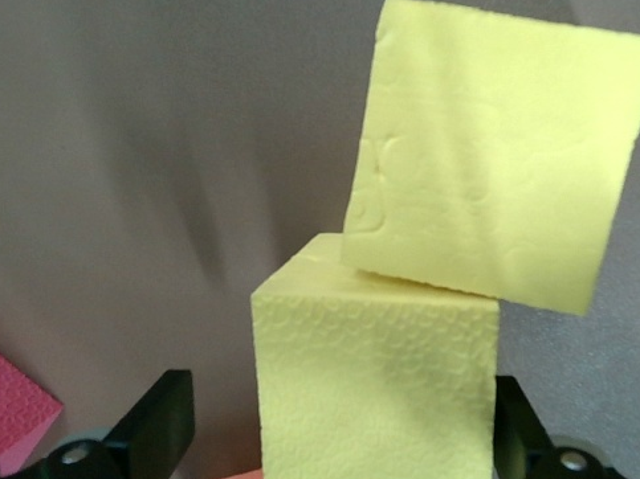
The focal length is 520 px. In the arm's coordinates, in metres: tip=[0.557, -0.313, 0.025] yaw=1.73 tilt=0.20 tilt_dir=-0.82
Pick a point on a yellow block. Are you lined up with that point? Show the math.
Yellow block: at (376, 400)
Where the gripper would land: (341, 402)
Error right in the picture ≈ 0.017 m
Error up in the picture ≈ 0.022 m
Picture right, in the arm's axes = (cos(yaw), sin(yaw)) = (cos(1.73), sin(1.73)) = (-0.159, 0.987)
Picture up, in the arm's axes = (-sin(yaw), cos(yaw)) = (-0.987, -0.159)
Move = error right × picture right + error up × picture up = 0.017 × (-0.159, 0.987) + 0.022 × (-0.987, -0.159) = (-0.024, 0.013) m
Goal = tip + move = (0.557, -0.313) + (-0.024, 0.013) = (0.533, -0.300) m
Length of the move = √((-0.024)² + 0.013²) = 0.027 m
Lined up (within 0.02 m)? 0.027 ≥ 0.02, so no
